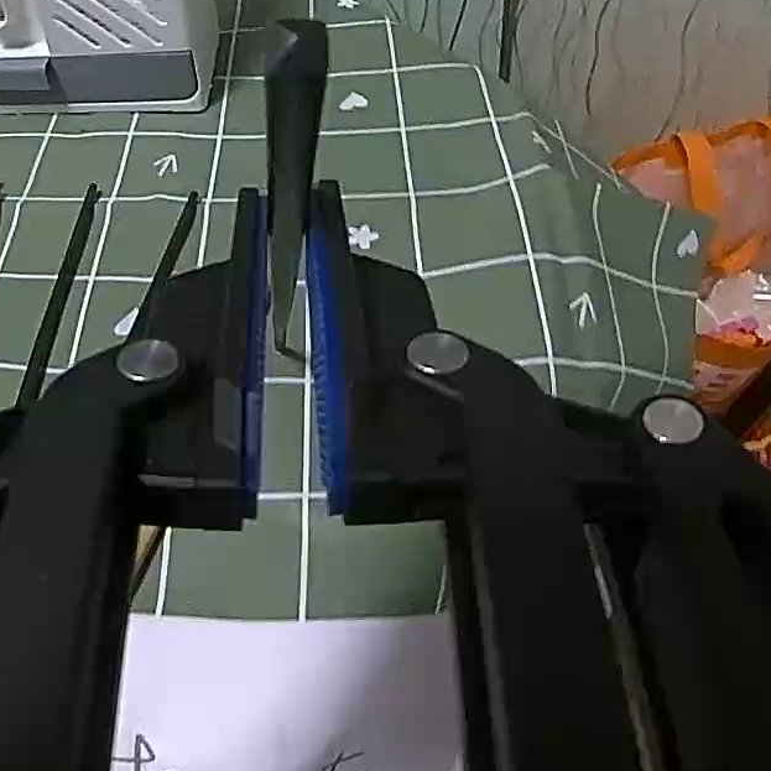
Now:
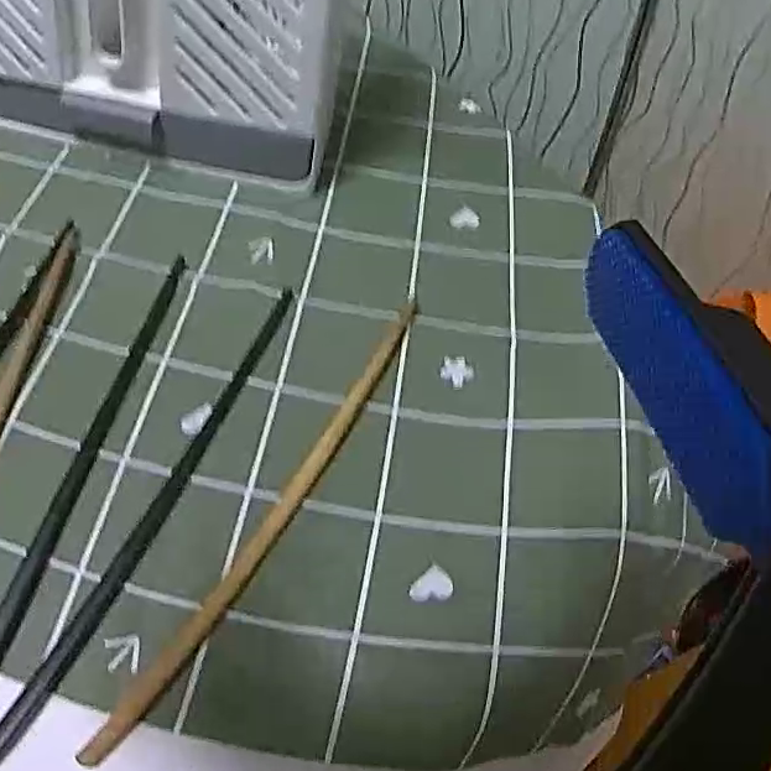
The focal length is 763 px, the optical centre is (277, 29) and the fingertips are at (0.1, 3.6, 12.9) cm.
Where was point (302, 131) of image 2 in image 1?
[177, 46]
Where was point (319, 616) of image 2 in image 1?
[269, 482]
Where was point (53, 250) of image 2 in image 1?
out of view
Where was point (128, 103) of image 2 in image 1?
[20, 57]
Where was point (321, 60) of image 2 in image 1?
out of view
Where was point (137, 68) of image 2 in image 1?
[22, 25]
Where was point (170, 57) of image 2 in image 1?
[46, 7]
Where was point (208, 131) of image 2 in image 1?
[96, 66]
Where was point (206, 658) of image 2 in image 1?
[172, 540]
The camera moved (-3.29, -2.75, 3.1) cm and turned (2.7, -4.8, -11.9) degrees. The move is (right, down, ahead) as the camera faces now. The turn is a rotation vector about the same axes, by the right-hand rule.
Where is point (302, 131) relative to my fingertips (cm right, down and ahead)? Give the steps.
Match in image 1: (177, 46)
Lens distortion: small
With the camera's turn undone = (177, 46) rotated by (-2.7, 4.8, 11.9) degrees = (236, 67)
Shift in x = 236 − 302 = -66 px
Pixels from centre = 236 − 277 = -41 px
Depth = (focal length × move right − pixels from centre × move ahead) ÷ shift = (763 × (-3.29) − (-41) × 3.1) ÷ (-66) = (-2510.27 − (-127.1)) ÷ (-66) = -2383.17 ÷ (-66) = 36.1 cm
Right of the camera = (x − centre x) × depth ÷ focal length = (302 − 277) × 36.1 ÷ 763 = 1.2 cm
Down from the camera = (y − centre y) × depth ÷ focal length = (131 − 29) × 36.1 ÷ 763 = 4.8 cm
Offset = (right, down, depth) − fingertips = (1.2, 4.8, 36.1) − (0.1, 3.6, 12.9) = (1.1, 1.2, 23.2) cm
Between the fingers? no
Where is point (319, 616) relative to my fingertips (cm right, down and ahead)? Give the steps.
Match in image 1: (269, 482)
Lens distortion: too large to triangulate
Depth ≈ 20.2 cm
Right of the camera ≈ 1.4 cm
Down from the camera ≈ 20.0 cm
Offset = (right, down, depth) − fingertips = (1.4, 20.0, 20.2) − (0.1, 3.6, 12.9) = (1.3, 16.4, 7.3) cm
Between the fingers? no
